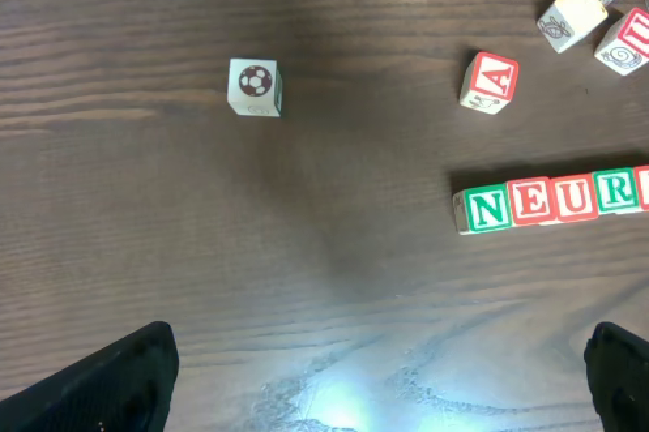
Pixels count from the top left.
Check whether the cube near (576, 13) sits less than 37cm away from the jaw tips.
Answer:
Yep.
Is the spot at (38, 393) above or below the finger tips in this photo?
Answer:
Below.
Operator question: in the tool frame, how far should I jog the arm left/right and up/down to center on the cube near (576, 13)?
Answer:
Right by 13.8cm and up by 5.8cm.
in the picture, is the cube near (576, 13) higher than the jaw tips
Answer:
Yep.
